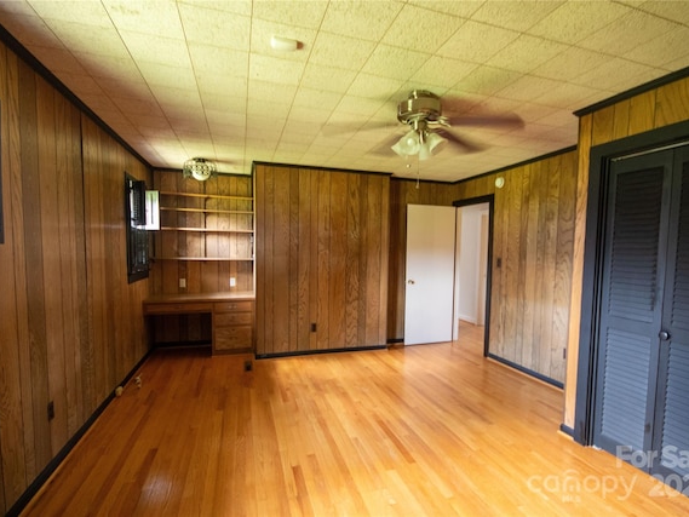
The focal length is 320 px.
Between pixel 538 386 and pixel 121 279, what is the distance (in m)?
4.34

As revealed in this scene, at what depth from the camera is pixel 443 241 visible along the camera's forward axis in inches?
185

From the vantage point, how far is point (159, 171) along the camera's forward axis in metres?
4.33

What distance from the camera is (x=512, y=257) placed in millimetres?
3850

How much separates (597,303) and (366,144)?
90.9 inches

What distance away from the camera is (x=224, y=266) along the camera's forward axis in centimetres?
462

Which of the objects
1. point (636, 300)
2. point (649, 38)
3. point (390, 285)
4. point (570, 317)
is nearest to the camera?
point (649, 38)

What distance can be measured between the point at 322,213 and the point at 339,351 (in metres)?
1.84

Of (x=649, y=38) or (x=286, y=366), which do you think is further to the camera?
(x=286, y=366)

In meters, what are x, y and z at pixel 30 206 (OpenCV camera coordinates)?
(-1.69, -0.28, 1.77)

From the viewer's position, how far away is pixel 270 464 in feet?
6.77

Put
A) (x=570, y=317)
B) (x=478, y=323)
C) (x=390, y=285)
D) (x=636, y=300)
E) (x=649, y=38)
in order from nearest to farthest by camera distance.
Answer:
(x=649, y=38), (x=636, y=300), (x=570, y=317), (x=390, y=285), (x=478, y=323)

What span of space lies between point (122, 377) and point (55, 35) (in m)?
2.83

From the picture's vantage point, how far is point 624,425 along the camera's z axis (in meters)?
2.06

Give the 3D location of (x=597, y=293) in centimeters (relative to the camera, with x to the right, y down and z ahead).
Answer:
(177, 24, 218)

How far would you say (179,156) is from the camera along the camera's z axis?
3.71 meters

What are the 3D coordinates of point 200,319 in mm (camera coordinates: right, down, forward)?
(-2007, 845, 4535)

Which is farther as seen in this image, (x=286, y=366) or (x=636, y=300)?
(x=286, y=366)

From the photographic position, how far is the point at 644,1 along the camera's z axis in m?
1.24

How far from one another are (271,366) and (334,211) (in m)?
2.05

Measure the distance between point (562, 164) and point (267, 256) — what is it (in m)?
3.40

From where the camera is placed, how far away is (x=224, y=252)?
15.1ft

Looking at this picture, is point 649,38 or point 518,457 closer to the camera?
point 649,38
